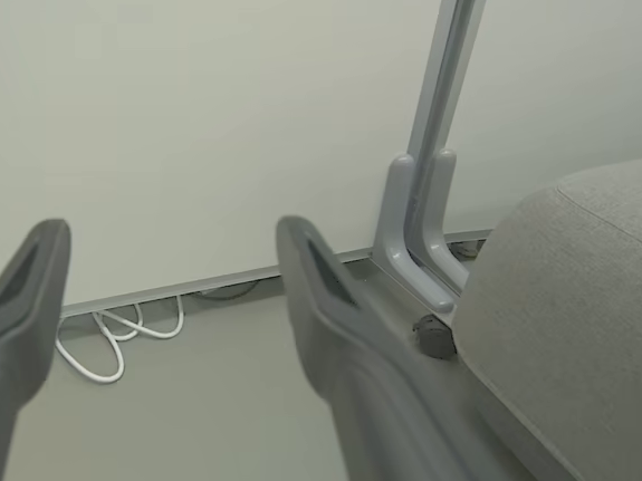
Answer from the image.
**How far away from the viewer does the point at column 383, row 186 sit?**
34.6 in

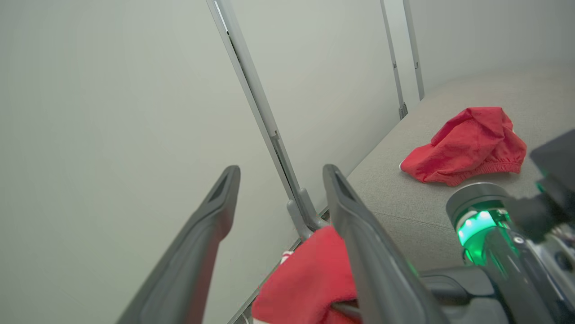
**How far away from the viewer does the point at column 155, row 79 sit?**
20.4 in

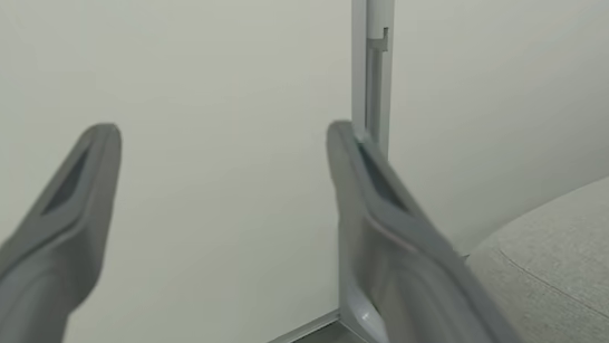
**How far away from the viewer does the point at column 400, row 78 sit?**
31.7 in

